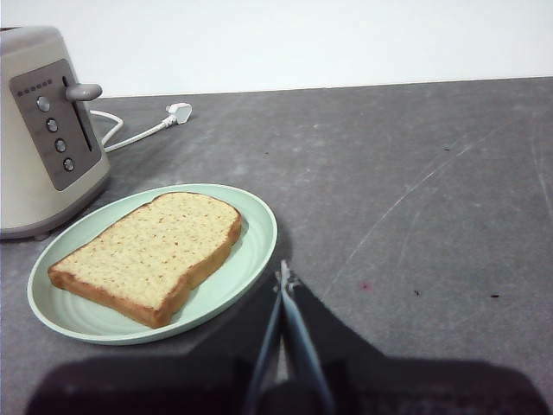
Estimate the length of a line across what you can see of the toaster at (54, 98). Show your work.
Physical size ≈ 19.0 cm
Edge pixels: (54, 28), (54, 226)
Size in pixels = 226 - 28 = 198 px
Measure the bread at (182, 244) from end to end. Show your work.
Physical size ≈ 13.7 cm
Edge pixels: (98, 302), (235, 209)
Size in pixels = √((235 - 98)² + (302 - 209)²) = 166 px
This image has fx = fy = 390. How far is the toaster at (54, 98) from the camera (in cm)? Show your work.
Depth = focal length × physical size / size in pixels = 390 × 19.0 / 198 = 37.4 cm
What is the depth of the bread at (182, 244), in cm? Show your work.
Depth = focal length × physical size / size in pixels = 390 × 13.7 / 166 = 32.2 cm
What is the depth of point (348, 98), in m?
0.671
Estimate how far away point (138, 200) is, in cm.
40.0
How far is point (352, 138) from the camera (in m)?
0.528
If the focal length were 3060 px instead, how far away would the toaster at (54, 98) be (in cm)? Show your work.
Depth = focal length × physical size / size in pixels = 3060 × 19.0 / 198 = 293.6 cm
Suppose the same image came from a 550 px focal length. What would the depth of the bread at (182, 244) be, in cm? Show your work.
Depth = focal length × physical size / size in pixels = 550 × 13.7 / 166 = 45.4 cm
